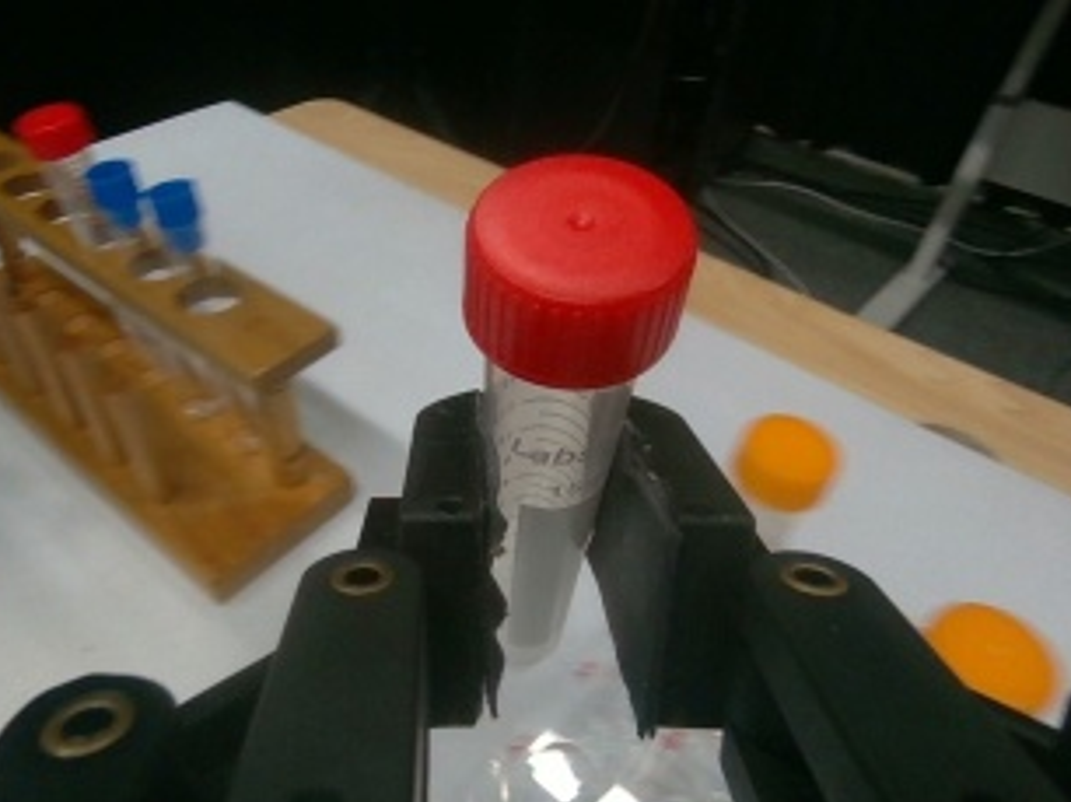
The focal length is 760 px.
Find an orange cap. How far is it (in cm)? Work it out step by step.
Location: (785, 450)
Edge pixels: (744, 442), (828, 484)
Size in the image = sqrt((828 - 744)^2 + (484 - 442)^2) = 94 px
Physical size ≈ 1.9 cm
Distance from the camera = focal length * physical size / size in the image = 760 * 1.9 / 94 = 15.4 cm
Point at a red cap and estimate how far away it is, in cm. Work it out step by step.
Location: (579, 253)
Edge pixels: (573, 387), (585, 157)
Size in the image = sqrt((585 - 573)^2 + (387 - 157)^2) = 230 px
Physical size ≈ 2.0 cm
Distance from the camera = focal length * physical size / size in the image = 760 * 2.0 / 230 = 6.6 cm
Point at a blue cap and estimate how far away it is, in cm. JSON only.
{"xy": [110, 176], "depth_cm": 24.6}
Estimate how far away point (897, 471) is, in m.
0.33
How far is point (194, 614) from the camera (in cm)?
26.6
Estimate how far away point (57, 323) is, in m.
0.36
